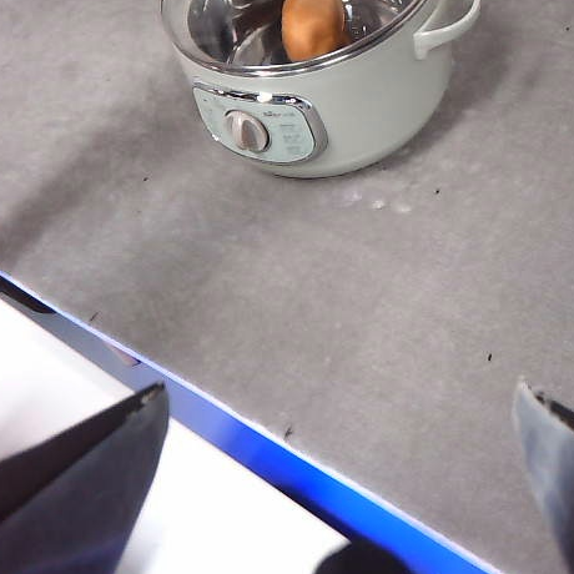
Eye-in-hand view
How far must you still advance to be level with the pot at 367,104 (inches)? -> 14.3
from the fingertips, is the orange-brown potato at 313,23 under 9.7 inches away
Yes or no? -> no
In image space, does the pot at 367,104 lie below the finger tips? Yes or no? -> no
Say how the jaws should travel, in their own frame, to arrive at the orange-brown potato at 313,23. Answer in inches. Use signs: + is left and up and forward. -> 1.3, 4.4, 17.0
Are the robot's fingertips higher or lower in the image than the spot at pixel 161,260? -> lower
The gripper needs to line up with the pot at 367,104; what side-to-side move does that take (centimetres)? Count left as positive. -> -1.4
